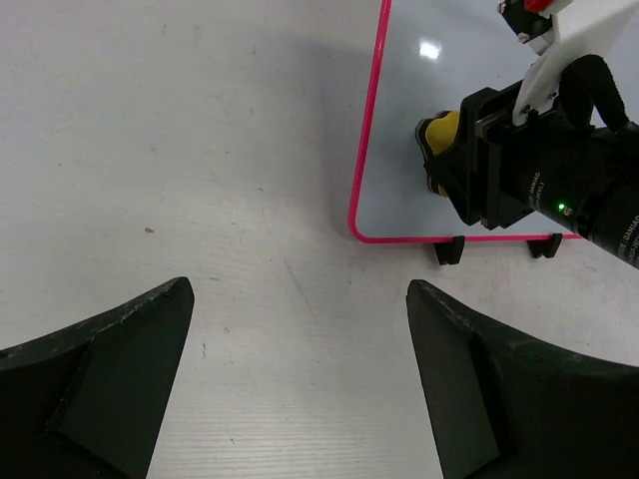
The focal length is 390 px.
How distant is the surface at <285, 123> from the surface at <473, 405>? I get 13.9 inches.
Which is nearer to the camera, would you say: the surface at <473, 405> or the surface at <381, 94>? the surface at <473, 405>
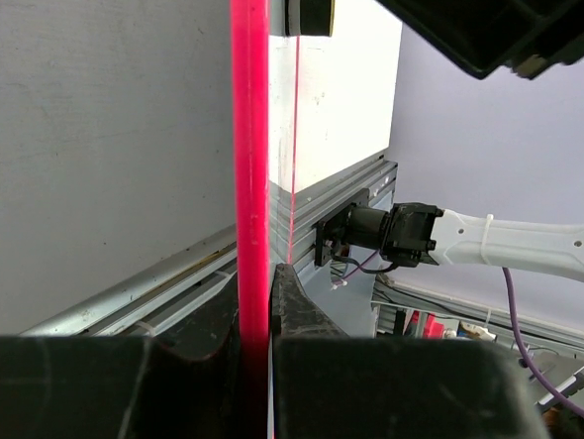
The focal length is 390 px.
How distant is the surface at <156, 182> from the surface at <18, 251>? I get 3.7 inches.
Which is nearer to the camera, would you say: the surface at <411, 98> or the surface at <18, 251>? the surface at <18, 251>
